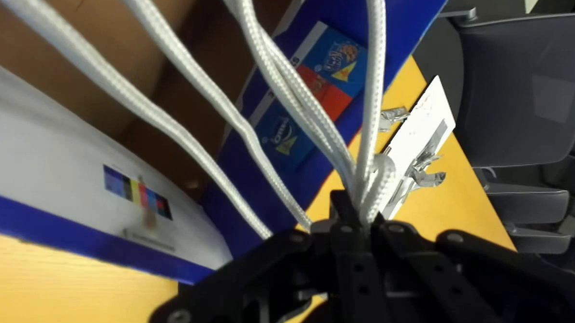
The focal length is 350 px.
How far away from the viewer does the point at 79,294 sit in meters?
0.391

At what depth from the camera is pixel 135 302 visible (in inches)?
17.57

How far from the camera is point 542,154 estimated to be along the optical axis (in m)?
0.973

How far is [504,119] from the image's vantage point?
0.977m

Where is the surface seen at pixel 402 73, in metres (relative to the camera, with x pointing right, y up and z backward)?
(0.198, 0.153, -0.617)

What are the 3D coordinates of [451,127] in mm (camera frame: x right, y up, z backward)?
(378, 79, -819)

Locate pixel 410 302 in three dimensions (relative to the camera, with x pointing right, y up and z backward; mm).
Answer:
(32, -37, -94)

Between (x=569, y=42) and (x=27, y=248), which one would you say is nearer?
(x=27, y=248)

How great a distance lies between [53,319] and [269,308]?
390 mm

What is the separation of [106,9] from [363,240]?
0.957 feet

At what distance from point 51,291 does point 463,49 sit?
0.971 metres

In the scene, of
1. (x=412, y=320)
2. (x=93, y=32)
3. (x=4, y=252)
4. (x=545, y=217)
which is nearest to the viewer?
(x=412, y=320)

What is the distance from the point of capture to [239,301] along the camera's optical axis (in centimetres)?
9.2

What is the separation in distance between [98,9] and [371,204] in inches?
11.02

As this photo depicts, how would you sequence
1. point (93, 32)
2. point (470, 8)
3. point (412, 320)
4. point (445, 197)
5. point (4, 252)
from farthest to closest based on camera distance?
point (445, 197), point (470, 8), point (4, 252), point (93, 32), point (412, 320)

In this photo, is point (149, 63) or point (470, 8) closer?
point (149, 63)

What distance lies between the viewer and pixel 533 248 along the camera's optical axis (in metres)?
2.077

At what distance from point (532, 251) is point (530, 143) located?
1529 mm

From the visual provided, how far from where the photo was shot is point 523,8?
132.59 inches

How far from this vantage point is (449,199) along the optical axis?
1.038 meters

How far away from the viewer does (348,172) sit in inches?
6.18

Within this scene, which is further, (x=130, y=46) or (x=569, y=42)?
(x=569, y=42)

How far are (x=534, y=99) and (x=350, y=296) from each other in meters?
1.023
